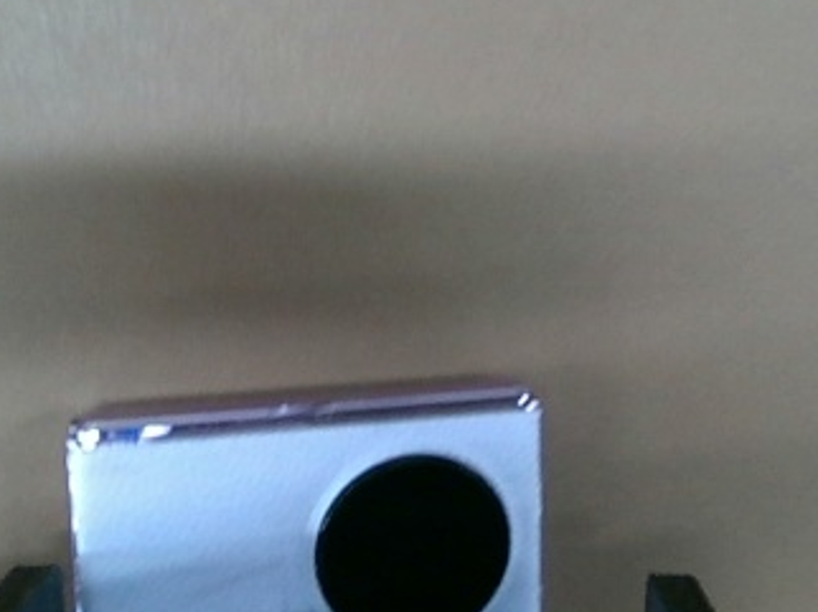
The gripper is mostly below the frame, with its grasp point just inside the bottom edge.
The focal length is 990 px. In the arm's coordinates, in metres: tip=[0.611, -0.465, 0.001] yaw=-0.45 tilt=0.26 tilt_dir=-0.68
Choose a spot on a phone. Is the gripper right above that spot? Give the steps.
Phone: pixel (306, 567)
Spot straight below the gripper: (357, 594)
Offset right in the picture ≈ -0.009 m
Offset up in the picture ≈ 0.012 m
Picture right, in the arm's axes = (cos(yaw), sin(yaw)) = (cos(-0.45), sin(-0.45)) = (0.900, -0.435)
Picture up, in the arm's axes = (-sin(yaw), cos(yaw)) = (0.435, 0.900)
Move = offset right · picture right + offset up · picture up = -0.009 · (0.900, -0.435) + 0.012 · (0.435, 0.900) = (-0.003, 0.015) m
Target = tip + move = (0.611, -0.465) + (-0.003, 0.015) = (0.608, -0.450) m
Length of the move = √((-0.003)² + 0.015²) = 0.015 m
Lined up (within 0.02 m)? 0.015 < 0.02, so yes
